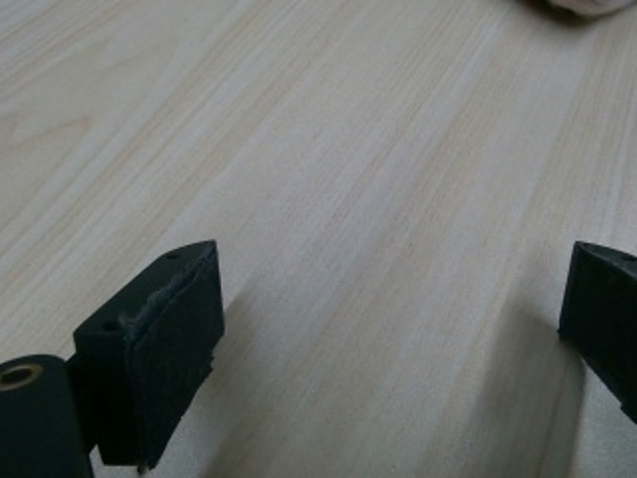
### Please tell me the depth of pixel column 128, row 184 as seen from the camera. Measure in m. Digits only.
0.127

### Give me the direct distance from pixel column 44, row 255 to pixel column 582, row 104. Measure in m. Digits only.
0.164

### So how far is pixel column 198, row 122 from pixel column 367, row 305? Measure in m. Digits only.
0.079

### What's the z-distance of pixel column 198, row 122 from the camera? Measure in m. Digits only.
0.137

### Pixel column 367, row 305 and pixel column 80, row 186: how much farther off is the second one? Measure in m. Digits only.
0.022

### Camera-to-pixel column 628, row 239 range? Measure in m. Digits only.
0.108

